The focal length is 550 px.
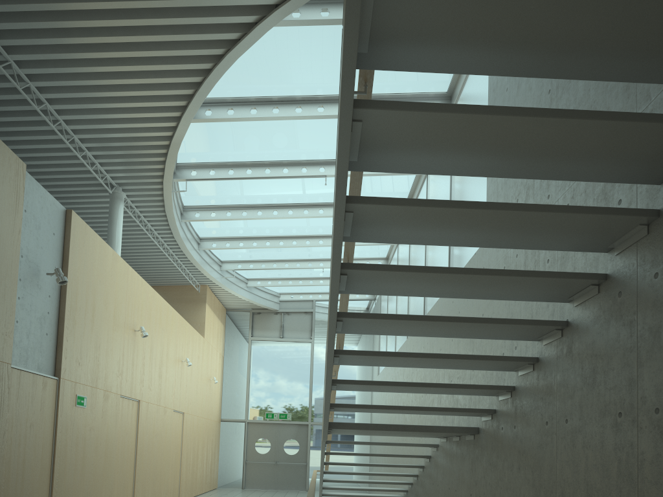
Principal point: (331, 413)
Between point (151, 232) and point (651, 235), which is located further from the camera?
point (151, 232)

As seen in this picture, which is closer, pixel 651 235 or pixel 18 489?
pixel 651 235

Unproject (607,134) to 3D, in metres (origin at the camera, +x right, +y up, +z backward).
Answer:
(1.13, 1.14, -2.25)

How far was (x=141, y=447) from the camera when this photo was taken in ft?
31.6

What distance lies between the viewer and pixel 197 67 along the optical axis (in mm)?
5876

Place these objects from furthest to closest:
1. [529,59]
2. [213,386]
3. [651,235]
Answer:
1. [213,386]
2. [651,235]
3. [529,59]

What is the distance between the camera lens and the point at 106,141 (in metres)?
7.29

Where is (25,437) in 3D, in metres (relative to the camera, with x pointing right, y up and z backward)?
(-3.27, -0.26, -5.87)

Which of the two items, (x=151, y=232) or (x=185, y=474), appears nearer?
(x=151, y=232)

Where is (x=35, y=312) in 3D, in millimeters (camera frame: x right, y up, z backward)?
(-3262, 1106, -6071)

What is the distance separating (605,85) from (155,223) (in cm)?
861

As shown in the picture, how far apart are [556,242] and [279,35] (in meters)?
4.88

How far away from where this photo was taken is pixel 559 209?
263 cm

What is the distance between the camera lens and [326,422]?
5.17 meters

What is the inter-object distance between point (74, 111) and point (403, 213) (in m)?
5.87

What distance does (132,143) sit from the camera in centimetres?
734

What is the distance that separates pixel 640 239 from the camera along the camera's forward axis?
2.79m

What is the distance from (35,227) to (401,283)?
15.4 feet

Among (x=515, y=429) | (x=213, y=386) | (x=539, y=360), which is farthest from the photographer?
(x=213, y=386)

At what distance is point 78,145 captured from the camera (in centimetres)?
734

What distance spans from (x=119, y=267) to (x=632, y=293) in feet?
24.3

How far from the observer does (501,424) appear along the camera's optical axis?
4.84m

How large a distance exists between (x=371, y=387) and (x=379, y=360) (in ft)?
1.58
